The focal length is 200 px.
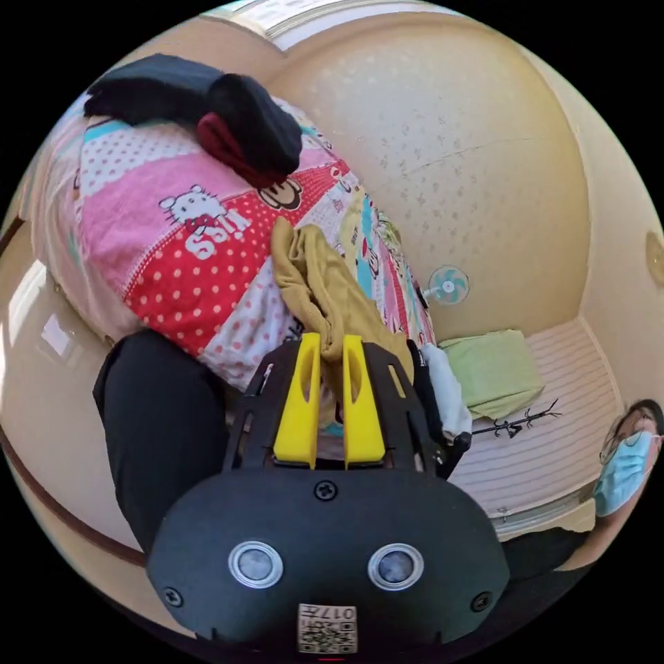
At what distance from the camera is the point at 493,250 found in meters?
1.509

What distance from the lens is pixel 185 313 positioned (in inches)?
7.29

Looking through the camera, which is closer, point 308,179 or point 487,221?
point 308,179

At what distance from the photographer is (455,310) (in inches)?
85.46

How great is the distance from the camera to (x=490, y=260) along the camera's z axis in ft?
5.258

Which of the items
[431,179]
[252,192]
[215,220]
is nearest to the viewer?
[215,220]

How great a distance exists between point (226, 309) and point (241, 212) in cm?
17.9

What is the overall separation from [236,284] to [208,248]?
0.061 meters

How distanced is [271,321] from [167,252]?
0.164m

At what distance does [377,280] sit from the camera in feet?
2.731

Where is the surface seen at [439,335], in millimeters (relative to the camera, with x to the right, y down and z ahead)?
(1500, -63, 2536)

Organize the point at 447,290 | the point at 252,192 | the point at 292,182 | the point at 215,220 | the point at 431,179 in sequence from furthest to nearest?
1. the point at 447,290
2. the point at 431,179
3. the point at 292,182
4. the point at 252,192
5. the point at 215,220

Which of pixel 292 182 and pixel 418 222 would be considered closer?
pixel 292 182

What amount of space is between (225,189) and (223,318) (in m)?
0.242

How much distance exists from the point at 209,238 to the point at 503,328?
3276mm

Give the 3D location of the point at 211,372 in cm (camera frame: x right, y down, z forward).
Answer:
(-16.3, 4.4, 22.7)

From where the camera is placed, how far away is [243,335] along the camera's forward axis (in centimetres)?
23.4

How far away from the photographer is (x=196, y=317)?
0.194 metres

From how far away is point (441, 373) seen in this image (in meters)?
0.703

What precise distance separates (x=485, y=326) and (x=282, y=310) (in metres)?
2.961

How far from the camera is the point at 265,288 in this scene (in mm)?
269

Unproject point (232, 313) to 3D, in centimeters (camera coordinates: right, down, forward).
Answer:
(-12.6, -3.2, 22.2)

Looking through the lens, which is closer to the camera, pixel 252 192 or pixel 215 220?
pixel 215 220
